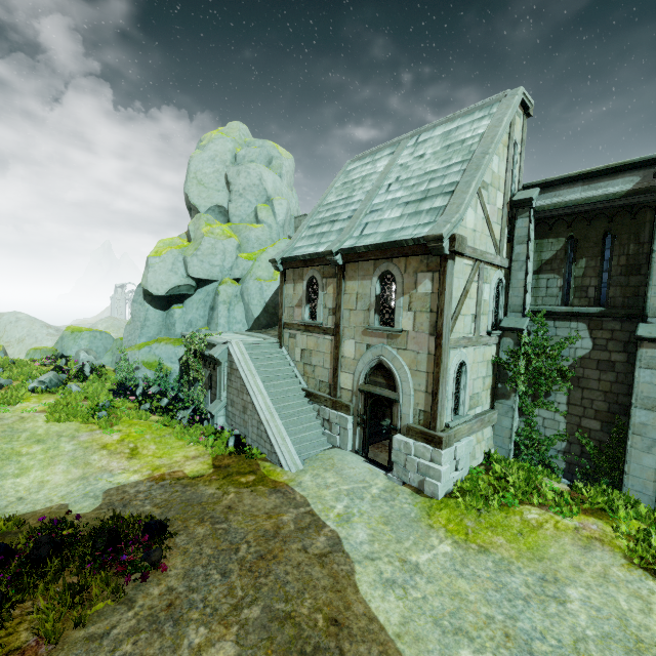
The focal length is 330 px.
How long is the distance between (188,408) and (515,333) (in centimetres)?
1498

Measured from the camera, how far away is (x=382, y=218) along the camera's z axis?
39.3 ft

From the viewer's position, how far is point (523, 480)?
942cm

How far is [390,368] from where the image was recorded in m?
10.9

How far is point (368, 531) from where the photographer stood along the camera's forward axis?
8117 mm

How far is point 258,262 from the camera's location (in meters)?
20.9

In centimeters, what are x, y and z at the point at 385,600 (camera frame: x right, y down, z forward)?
(110, 516, 622)

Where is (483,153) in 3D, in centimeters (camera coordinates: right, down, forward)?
(495, -557, 1045)

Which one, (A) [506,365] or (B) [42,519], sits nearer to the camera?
(B) [42,519]

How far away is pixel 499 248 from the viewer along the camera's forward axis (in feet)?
38.7

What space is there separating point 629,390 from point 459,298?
5738mm

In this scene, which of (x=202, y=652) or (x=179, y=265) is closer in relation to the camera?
(x=202, y=652)

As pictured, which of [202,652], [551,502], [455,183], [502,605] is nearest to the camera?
[202,652]

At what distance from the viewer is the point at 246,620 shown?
571cm

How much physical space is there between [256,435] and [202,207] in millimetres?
17711

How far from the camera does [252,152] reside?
2373cm

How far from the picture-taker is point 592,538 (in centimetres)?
773

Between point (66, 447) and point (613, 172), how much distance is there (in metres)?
19.8

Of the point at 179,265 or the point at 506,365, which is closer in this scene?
the point at 506,365

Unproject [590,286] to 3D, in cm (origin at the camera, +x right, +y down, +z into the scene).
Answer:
(861, -136, 1074)

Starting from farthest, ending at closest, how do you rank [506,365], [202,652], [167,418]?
[167,418] > [506,365] > [202,652]

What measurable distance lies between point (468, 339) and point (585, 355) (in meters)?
3.91

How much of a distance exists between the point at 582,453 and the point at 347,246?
10.3 metres
